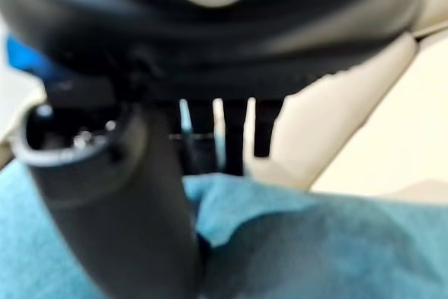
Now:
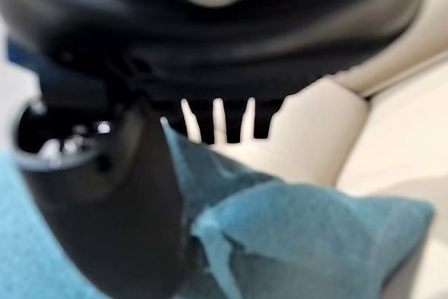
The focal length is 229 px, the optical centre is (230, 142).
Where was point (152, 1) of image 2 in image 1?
on the gripper
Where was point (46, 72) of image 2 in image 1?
on the gripper
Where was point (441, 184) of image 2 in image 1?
out of view
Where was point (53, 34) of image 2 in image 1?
on the gripper
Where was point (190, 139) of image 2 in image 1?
hidden
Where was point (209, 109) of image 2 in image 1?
on the gripper
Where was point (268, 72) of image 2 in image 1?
on the gripper
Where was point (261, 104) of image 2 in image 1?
on the gripper
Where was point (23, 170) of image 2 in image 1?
on the gripper
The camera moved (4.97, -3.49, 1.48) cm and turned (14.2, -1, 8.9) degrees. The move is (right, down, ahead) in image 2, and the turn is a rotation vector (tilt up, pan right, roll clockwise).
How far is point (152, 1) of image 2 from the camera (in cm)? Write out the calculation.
Same point in image 1: it moves with the camera, so can't triangulate
Depth ≈ 4.6 cm
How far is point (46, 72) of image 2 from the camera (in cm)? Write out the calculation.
Same point in image 1: it moves with the camera, so can't triangulate
Depth ≈ 5.8 cm
